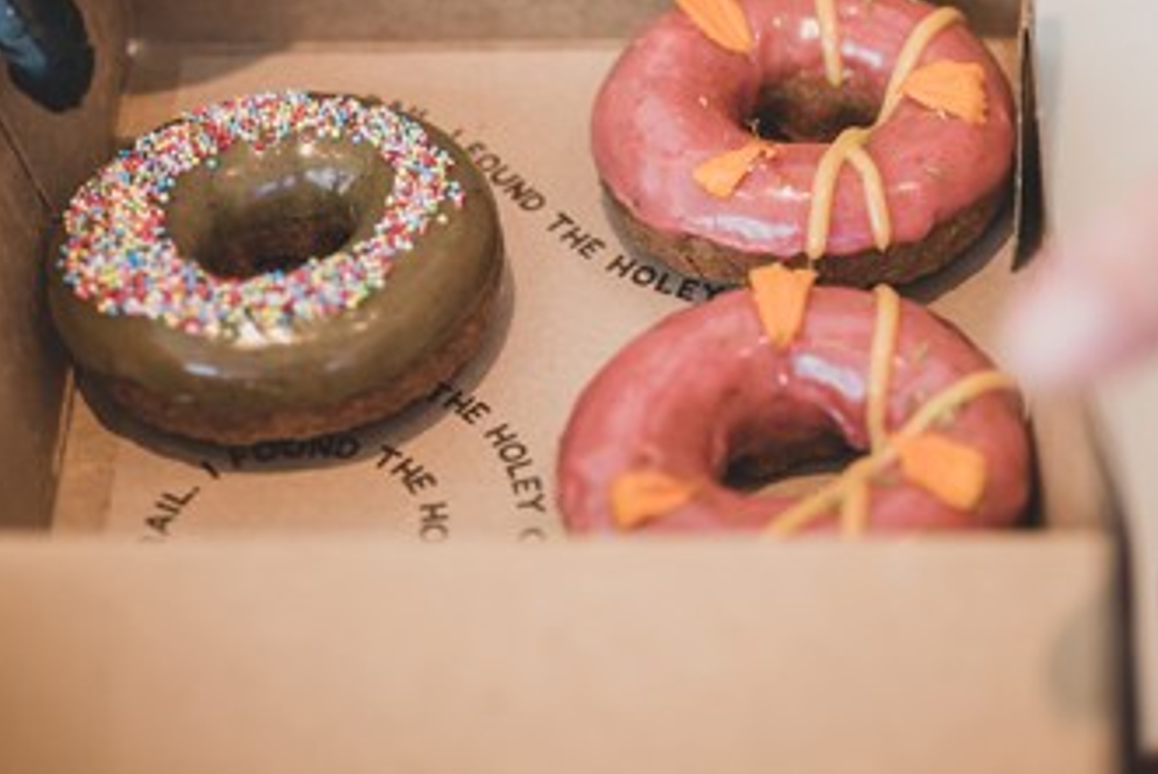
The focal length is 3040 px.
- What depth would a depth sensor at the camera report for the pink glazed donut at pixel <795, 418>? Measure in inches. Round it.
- Roughly 25 inches
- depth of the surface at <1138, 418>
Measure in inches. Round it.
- Roughly 25 inches
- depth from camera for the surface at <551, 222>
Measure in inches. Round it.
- Roughly 28 inches
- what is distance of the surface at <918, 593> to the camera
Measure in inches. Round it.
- Roughly 19 inches
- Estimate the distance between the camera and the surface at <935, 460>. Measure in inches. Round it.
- Roughly 24 inches
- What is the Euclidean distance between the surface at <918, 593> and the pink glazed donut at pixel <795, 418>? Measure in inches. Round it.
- Roughly 6 inches
